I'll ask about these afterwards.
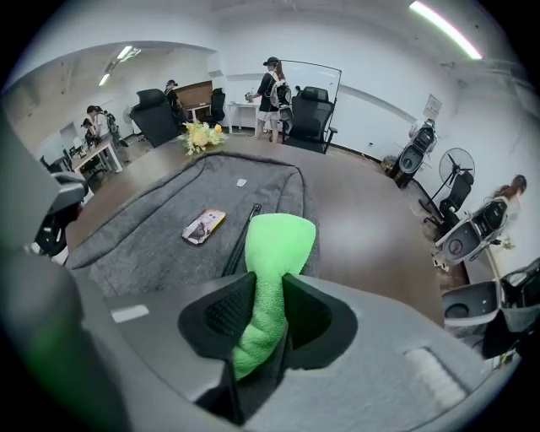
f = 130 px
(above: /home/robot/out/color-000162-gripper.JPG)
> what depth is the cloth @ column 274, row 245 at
108mm
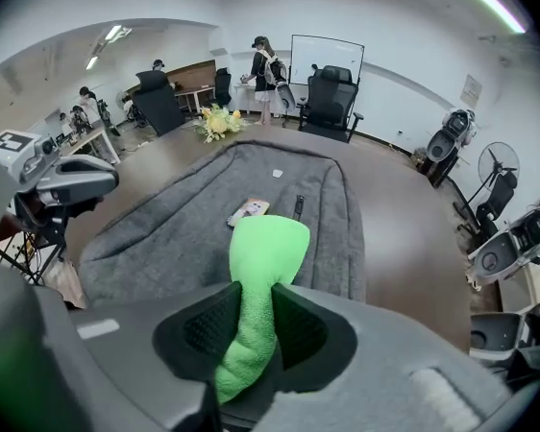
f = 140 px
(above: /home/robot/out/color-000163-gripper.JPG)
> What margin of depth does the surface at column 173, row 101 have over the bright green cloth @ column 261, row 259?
838mm
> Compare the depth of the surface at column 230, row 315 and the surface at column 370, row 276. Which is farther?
the surface at column 370, row 276
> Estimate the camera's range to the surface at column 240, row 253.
113mm
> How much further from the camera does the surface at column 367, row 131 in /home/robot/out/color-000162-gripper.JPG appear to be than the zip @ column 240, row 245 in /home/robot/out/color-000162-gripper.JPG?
2040mm
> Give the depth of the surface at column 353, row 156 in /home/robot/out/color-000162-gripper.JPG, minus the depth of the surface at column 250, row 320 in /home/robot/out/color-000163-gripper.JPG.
2461mm
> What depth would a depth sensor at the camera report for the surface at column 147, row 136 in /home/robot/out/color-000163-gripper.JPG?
2477mm
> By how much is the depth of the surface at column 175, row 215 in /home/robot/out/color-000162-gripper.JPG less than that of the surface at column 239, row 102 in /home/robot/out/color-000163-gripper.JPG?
2536mm
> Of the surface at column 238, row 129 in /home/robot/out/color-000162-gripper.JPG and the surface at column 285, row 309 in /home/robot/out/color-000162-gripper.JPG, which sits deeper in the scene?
the surface at column 238, row 129 in /home/robot/out/color-000162-gripper.JPG
